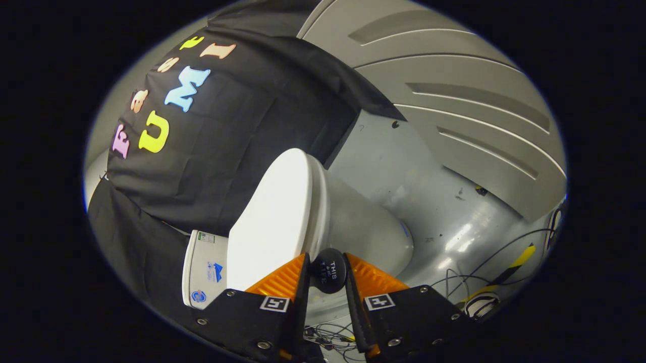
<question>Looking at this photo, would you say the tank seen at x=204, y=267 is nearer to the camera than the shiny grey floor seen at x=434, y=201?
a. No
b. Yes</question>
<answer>b</answer>
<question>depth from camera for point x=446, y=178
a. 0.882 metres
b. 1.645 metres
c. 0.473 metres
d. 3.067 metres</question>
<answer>c</answer>
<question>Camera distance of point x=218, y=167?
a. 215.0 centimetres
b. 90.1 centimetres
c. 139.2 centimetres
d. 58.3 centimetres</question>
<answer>b</answer>
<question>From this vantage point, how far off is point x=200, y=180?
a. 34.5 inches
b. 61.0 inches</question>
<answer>a</answer>
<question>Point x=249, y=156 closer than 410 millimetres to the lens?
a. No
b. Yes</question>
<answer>a</answer>
